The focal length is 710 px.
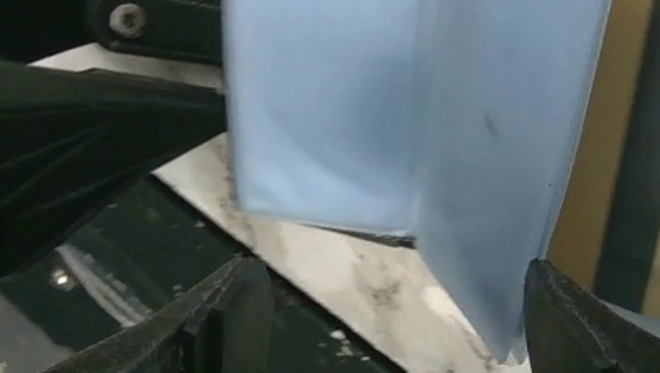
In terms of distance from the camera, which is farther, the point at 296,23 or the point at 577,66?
the point at 296,23

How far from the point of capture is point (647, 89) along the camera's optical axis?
0.151 m

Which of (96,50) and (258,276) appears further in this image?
(96,50)

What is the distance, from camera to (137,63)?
26.5 centimetres

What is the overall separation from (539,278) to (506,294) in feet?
0.099

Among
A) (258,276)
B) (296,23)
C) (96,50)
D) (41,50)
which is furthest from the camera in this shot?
(96,50)

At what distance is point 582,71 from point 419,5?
0.189 feet

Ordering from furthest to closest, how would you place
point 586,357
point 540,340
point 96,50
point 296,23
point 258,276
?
point 96,50, point 296,23, point 258,276, point 540,340, point 586,357

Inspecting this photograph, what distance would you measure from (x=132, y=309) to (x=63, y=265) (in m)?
0.044

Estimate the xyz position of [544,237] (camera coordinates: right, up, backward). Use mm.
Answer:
(44, -10, -142)

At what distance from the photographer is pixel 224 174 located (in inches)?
10.13

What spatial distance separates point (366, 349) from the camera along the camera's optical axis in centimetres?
24.2

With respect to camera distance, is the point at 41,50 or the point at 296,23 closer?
the point at 296,23

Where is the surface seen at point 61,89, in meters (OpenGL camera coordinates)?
(-0.063, 0.023, -0.177)

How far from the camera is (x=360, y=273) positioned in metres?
0.232

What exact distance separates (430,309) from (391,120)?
0.065m

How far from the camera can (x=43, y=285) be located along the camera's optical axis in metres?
0.352

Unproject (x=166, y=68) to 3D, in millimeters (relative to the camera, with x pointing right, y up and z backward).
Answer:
(-56, 41, -257)

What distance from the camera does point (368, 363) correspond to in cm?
24.4

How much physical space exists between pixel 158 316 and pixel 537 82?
83 millimetres

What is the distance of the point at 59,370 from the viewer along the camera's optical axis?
0.092 metres

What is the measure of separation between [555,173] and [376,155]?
2.52 inches

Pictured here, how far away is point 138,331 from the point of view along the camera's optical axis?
0.109 meters
